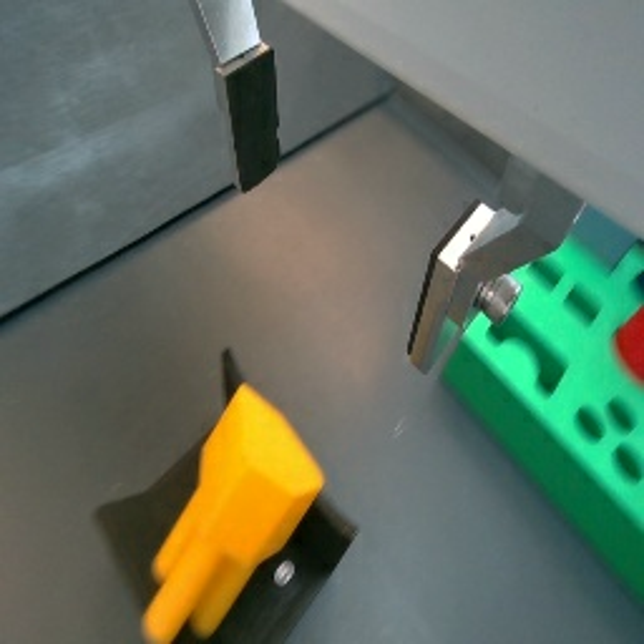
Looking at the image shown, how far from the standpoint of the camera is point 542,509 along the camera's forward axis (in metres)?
0.319

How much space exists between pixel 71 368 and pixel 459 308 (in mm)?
314

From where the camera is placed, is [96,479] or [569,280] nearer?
[96,479]

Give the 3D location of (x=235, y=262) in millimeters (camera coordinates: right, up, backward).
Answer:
(-79, 44, -390)

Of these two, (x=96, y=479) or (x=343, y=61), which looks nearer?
(x=96, y=479)

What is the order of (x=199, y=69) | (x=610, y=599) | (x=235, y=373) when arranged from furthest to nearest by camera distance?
(x=199, y=69), (x=610, y=599), (x=235, y=373)

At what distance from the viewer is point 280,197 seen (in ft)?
1.453

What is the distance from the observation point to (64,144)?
0.341 meters

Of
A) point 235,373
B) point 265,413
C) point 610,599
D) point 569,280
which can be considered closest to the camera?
point 265,413

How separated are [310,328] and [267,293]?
5.0 cm

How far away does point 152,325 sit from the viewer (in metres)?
0.344

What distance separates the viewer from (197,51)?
16.04 inches

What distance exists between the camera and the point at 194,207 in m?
0.416

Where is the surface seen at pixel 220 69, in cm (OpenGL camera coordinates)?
(-3.3, 6.6, -13.5)

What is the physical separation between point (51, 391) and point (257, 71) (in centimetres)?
27.0

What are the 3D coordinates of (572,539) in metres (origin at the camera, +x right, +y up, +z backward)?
(0.206, -0.131, -0.311)

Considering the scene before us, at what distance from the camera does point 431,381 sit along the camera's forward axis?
1.182 ft

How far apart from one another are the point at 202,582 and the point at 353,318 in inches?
8.89

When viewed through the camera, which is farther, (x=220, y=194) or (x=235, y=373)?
(x=220, y=194)

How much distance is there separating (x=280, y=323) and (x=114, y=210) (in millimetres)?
174

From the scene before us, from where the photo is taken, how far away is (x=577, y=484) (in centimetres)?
29.7

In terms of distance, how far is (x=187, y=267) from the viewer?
0.379 m

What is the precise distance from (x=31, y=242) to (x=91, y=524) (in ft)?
0.618
